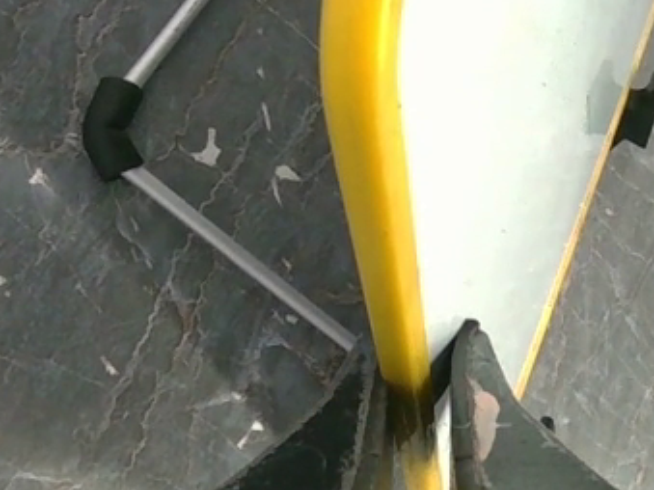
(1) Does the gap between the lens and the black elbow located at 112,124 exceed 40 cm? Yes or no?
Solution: No.
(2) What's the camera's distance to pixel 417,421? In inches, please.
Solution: Roughly 4.0 in.
